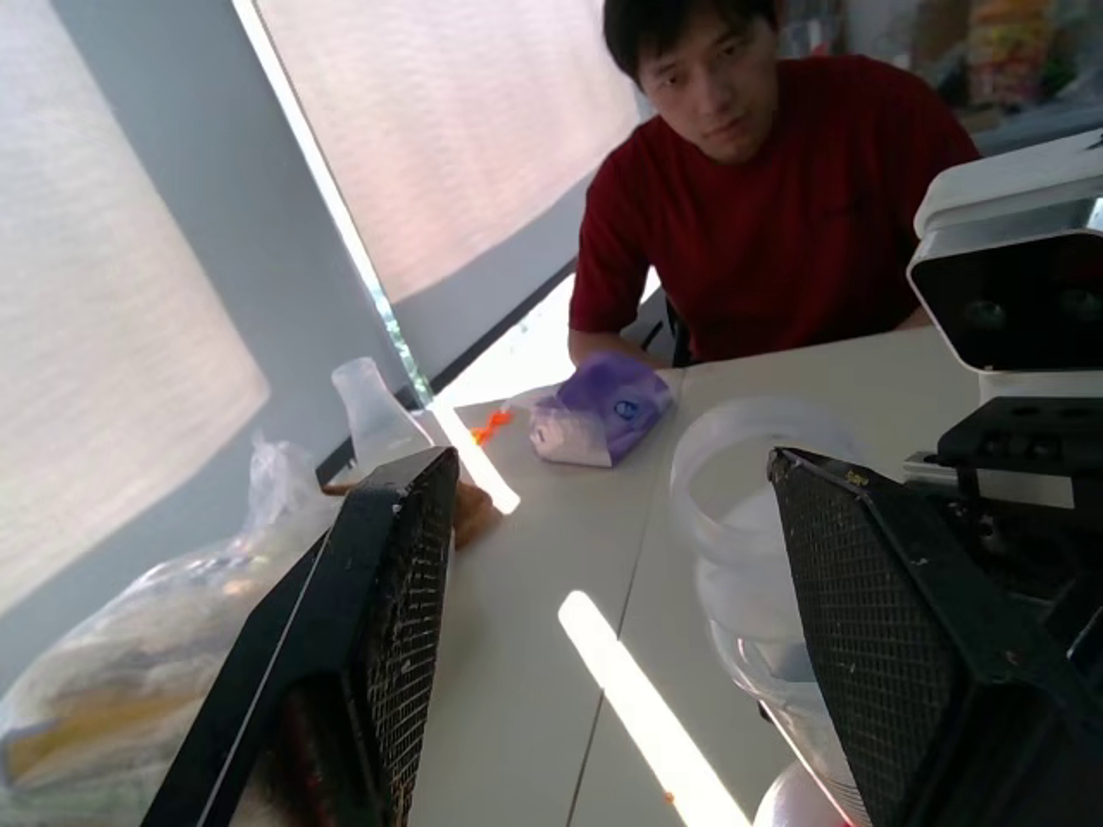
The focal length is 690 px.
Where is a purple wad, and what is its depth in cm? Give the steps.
Pixel: (614, 397)
Opposite edges: (548, 461), (643, 366)
Apparent span = sqrt((643 - 548)^2 + (461 - 366)^2) = 134 px
Actual span ≈ 13.8 cm
Depth = focal length * actual span / apparent span = 690 * 13.8 / 134 = 71.1 cm
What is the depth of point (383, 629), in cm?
6.7
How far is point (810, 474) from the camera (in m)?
0.091
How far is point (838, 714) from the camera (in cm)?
8.4
